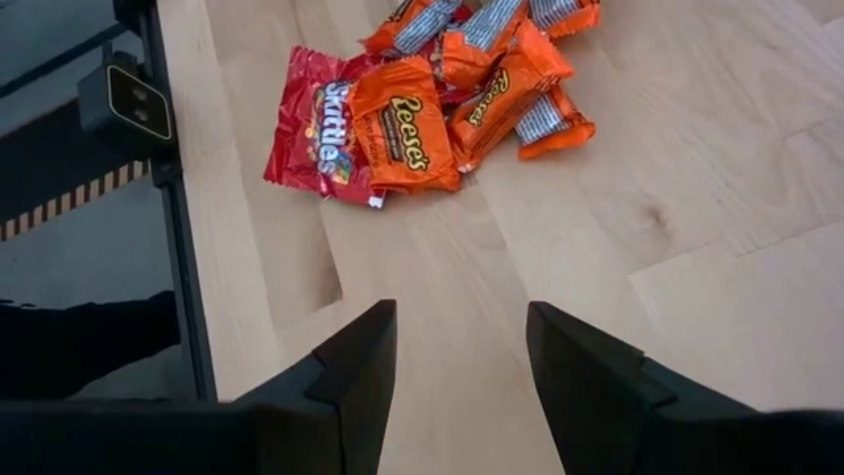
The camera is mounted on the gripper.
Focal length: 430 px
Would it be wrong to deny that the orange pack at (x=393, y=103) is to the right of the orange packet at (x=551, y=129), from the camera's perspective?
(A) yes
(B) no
(B)
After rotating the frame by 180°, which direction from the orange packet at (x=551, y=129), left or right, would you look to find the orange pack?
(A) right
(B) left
(A)
